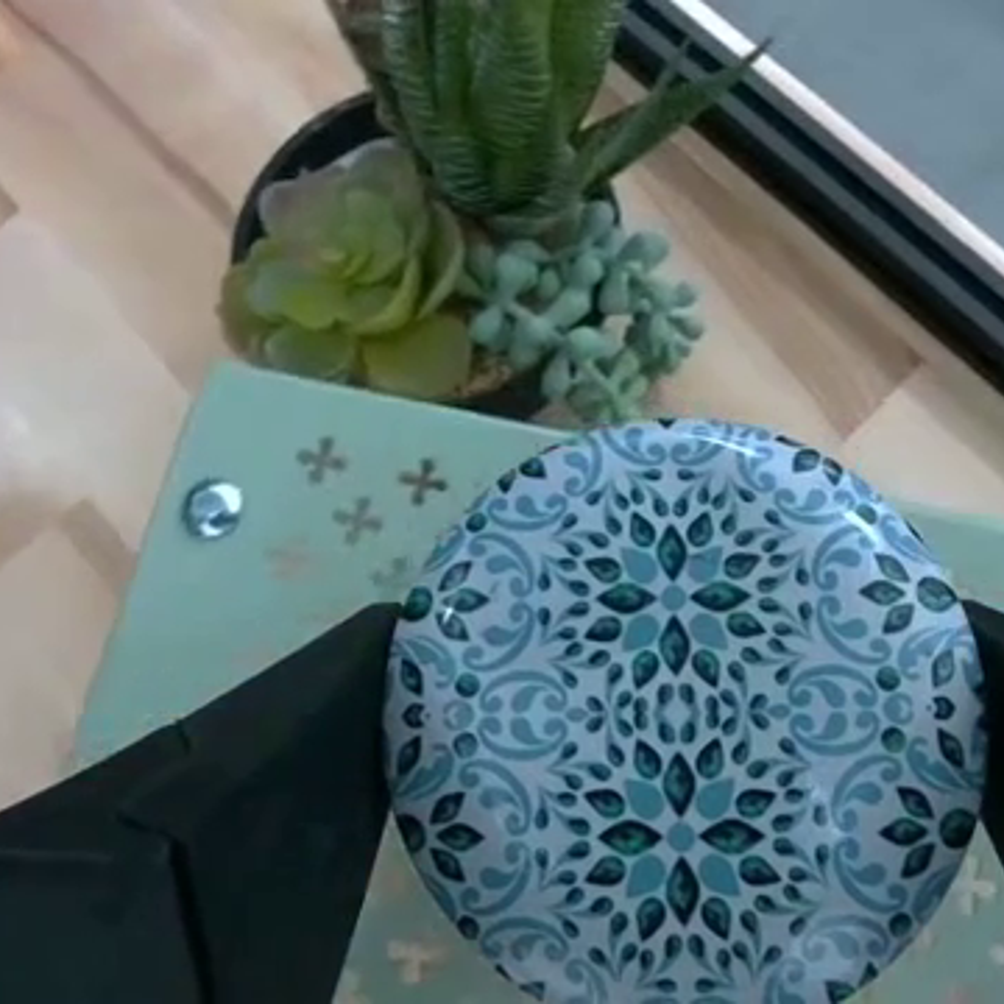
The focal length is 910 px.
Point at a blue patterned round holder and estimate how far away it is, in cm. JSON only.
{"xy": [687, 740], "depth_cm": 8.6}
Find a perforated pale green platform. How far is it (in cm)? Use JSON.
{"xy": [361, 469], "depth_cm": 13.8}
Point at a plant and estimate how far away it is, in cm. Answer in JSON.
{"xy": [336, 294], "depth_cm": 21.4}
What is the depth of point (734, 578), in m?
0.091
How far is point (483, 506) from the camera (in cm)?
9.7
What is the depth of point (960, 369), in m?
0.290
